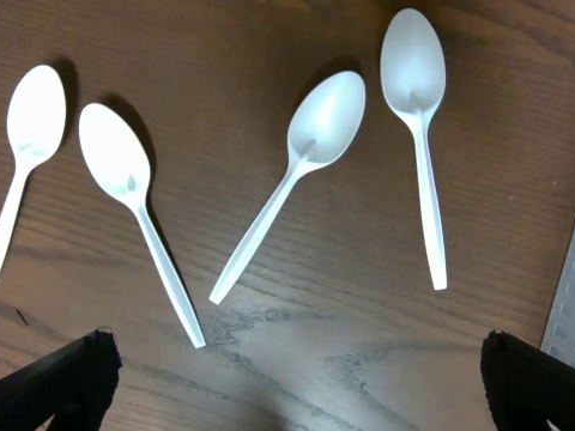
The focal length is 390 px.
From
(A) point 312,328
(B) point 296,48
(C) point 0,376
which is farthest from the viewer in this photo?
(C) point 0,376

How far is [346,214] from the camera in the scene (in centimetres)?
24.6

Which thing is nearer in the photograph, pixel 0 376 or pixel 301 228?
pixel 301 228

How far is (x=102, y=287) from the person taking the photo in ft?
0.862

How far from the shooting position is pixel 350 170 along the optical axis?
9.55 inches

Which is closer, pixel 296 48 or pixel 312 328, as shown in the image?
pixel 296 48

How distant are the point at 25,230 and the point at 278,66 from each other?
0.199m

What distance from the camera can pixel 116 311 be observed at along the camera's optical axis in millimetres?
264

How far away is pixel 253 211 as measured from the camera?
250 millimetres

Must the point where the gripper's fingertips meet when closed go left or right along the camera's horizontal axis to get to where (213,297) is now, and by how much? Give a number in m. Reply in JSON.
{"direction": "left", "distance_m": 0.049}

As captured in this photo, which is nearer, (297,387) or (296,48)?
(296,48)

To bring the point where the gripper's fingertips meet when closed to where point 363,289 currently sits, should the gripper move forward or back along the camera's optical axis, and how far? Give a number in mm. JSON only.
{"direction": "forward", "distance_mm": 156}

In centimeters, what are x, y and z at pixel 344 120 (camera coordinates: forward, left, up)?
(22.9, -3.4, 5.6)

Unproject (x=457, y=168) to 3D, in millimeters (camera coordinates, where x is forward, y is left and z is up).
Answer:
(238, -105, 29)

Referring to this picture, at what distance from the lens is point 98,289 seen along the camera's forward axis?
26.3 centimetres

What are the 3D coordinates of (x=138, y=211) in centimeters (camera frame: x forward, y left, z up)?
(25.0, 9.5, 0.3)

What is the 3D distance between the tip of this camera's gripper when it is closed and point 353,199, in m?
0.161

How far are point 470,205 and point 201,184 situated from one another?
16.9 cm

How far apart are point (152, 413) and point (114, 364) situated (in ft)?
0.687

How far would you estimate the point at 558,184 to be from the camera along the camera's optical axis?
23.5 centimetres

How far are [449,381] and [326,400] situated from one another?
8.3cm

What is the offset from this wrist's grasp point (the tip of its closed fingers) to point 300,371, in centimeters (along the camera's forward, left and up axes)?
(16.5, -0.8, -7.1)

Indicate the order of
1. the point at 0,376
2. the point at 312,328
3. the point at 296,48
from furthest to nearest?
the point at 0,376, the point at 312,328, the point at 296,48

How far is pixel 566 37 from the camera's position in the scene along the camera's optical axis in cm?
22.5

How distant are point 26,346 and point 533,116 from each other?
0.366 metres

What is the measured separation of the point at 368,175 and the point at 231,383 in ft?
0.548

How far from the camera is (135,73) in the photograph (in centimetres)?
24.5
